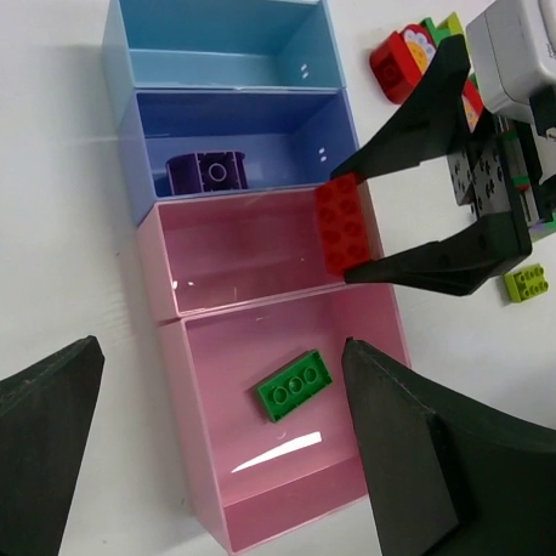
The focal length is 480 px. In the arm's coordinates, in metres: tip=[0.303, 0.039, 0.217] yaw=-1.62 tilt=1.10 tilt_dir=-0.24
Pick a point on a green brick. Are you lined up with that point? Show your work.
Green brick: at (305, 376)
Going straight down, the gripper lands at: (130, 370)
Gap right in the picture ≈ 0.142 m
Gap up in the picture ≈ -0.005 m
Picture right, in the arm's axes = (cos(yaw), sin(yaw)) = (cos(-1.62), sin(-1.62)) = (-0.049, -0.999)
Picture up, in the arm's axes = (-sin(yaw), cos(yaw)) = (0.999, -0.049)
Move = gap right × picture right + gap up × picture up = 0.142 × (-0.049, -0.999) + (-0.005) × (0.999, -0.049) = (-0.012, -0.142) m
Goal = tip + move = (0.303, 0.039) + (-0.012, -0.142) = (0.291, -0.103) m
Distance to move = √((-0.012)² + (-0.142)²) = 0.143 m
Lined up (within 0.02 m)? 0.143 ≥ 0.02, so no
